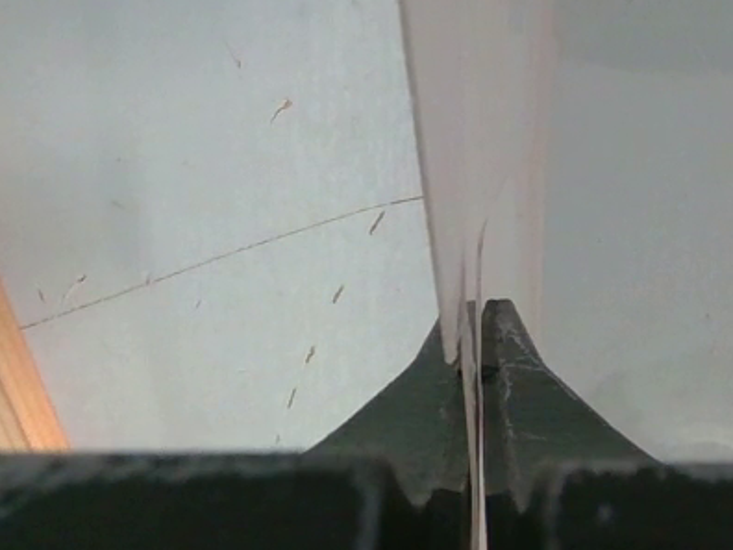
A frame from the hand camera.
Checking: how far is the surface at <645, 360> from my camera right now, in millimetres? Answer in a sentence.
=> The camera is separated from the surface at <645, 360> by 275 mm.
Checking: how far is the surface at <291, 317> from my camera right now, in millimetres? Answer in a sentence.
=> The camera is separated from the surface at <291, 317> by 188 mm.
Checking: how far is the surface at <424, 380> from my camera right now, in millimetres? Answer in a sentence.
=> The camera is separated from the surface at <424, 380> by 103 mm.
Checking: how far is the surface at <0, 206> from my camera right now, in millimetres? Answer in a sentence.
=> The camera is separated from the surface at <0, 206> by 148 mm.
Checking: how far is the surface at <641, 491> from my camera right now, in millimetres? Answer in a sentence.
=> The camera is separated from the surface at <641, 491> by 33 mm.
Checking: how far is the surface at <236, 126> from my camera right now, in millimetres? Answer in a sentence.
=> The camera is separated from the surface at <236, 126> by 166 mm.
